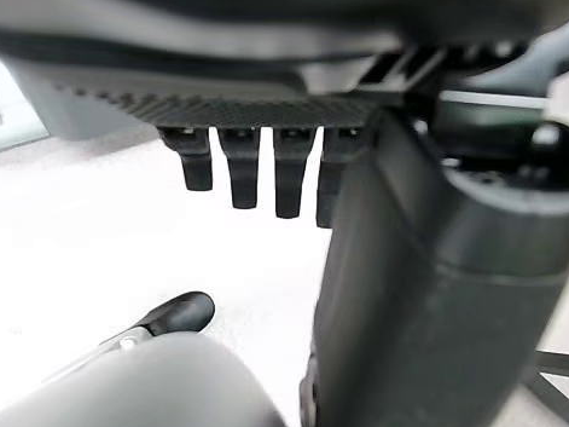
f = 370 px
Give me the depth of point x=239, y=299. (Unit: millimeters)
589 millimeters.
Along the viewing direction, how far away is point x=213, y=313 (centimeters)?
57.0 centimeters.
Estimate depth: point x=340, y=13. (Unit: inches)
1.9 inches.
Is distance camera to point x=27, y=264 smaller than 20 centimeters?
No.
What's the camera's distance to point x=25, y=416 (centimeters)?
9.0 centimeters.
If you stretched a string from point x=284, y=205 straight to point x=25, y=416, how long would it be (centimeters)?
11.2 centimeters.
